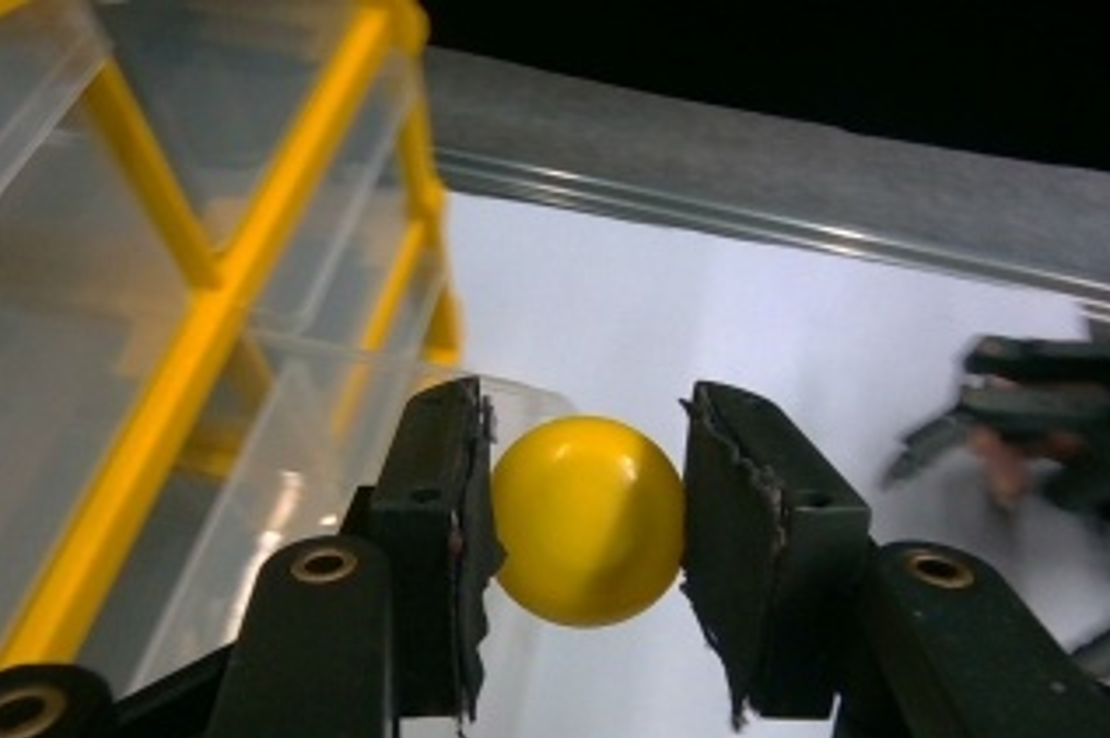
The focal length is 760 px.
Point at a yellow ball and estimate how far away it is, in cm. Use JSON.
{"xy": [590, 491], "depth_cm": 8.9}
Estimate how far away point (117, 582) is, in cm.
18.3
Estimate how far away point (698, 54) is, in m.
1.25
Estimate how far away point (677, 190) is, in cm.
130.4
